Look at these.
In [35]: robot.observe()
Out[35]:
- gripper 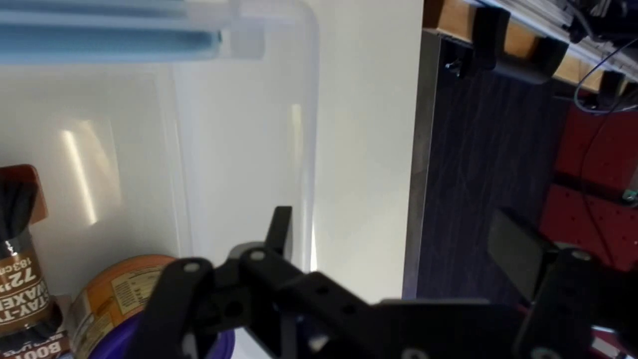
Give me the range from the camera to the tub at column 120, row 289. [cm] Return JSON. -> {"value_cm": 21.7}
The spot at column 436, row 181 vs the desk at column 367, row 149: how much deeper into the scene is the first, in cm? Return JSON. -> {"value_cm": 145.6}
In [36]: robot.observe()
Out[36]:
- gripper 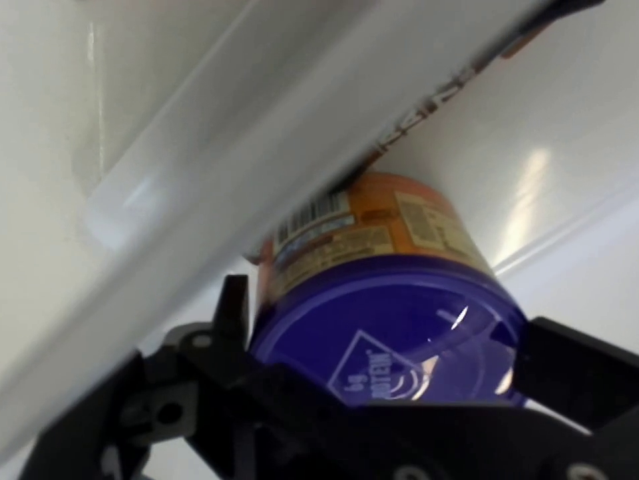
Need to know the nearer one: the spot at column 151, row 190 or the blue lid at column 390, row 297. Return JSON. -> {"value": "blue lid at column 390, row 297"}
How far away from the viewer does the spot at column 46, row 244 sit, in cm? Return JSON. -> {"value_cm": 21.2}
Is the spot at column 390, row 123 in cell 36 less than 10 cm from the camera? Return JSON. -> {"value": false}
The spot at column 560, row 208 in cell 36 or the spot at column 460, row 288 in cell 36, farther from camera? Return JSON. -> {"value": "spot at column 560, row 208 in cell 36"}
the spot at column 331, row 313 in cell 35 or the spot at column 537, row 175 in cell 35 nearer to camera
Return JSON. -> {"value": "spot at column 331, row 313 in cell 35"}
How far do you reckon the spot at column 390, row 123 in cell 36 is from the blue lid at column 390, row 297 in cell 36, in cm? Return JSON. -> {"value_cm": 7.3}
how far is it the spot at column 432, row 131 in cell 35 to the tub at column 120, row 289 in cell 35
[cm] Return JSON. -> {"value_cm": 161.4}
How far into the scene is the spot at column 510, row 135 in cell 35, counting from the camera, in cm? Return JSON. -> {"value_cm": 209.3}
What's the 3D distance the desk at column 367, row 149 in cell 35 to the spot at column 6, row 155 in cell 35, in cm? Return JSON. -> {"value_cm": 27.7}
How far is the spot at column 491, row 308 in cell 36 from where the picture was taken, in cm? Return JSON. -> {"value_cm": 14.4}
